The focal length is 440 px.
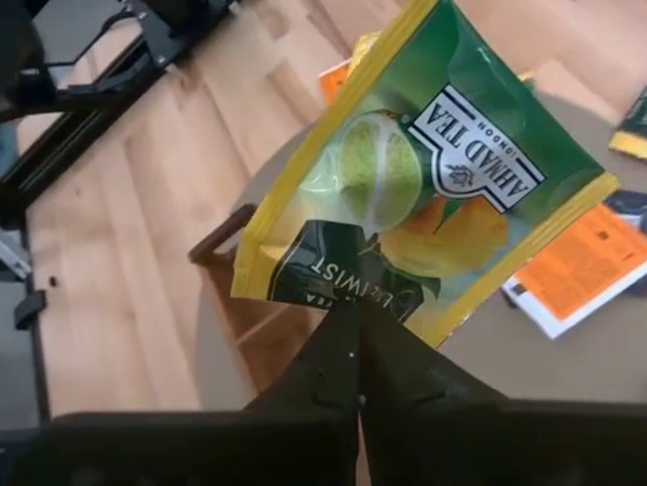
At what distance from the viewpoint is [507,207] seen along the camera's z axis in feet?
0.332

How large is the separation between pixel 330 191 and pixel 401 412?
0.164 feet

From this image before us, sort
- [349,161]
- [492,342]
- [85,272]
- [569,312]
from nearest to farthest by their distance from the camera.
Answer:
[349,161] < [569,312] < [492,342] < [85,272]

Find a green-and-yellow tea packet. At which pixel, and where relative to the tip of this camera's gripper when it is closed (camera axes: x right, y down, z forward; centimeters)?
[426, 176], offset (1.5, -3.4, -1.1)

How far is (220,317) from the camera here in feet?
1.098

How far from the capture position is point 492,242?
4.09 inches

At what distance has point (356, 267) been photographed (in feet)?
0.339

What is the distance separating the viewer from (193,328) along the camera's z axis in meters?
0.407

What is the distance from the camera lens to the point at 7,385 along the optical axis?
1847 millimetres

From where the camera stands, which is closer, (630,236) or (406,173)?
(406,173)

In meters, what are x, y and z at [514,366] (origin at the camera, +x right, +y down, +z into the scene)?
(0.120, 0.078, 0.276)

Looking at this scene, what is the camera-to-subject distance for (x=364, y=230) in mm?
101

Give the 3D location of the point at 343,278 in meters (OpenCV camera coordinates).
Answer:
(0.005, 0.008, 0.104)

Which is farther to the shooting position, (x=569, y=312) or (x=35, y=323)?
(x=35, y=323)

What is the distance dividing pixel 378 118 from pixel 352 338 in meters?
0.046

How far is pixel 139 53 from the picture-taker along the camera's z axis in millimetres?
561

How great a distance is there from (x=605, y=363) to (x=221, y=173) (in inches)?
14.24

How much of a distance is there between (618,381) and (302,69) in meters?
0.369
